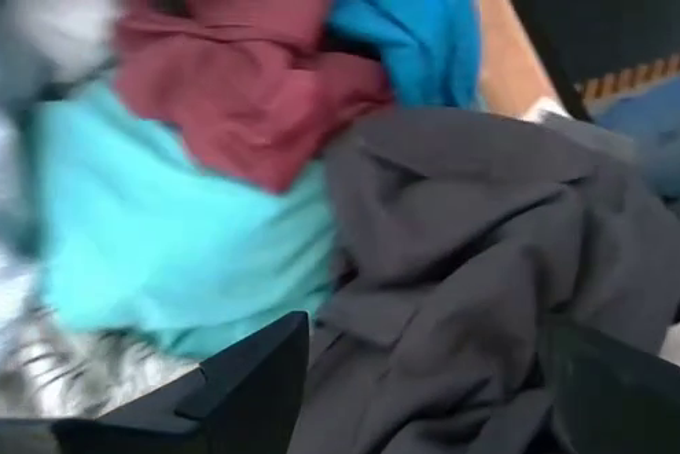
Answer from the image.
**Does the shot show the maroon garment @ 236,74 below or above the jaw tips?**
above

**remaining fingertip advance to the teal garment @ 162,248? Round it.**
0.12 metres

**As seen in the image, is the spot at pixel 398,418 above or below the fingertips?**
below

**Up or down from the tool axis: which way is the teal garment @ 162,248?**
down

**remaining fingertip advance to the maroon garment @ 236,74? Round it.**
0.14 metres

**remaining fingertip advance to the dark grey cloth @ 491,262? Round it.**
0.09 metres

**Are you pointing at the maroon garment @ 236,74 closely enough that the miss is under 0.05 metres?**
nope

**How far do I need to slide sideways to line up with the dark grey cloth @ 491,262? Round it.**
0.04 metres to the right

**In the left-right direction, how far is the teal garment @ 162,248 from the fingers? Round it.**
0.12 metres to the left

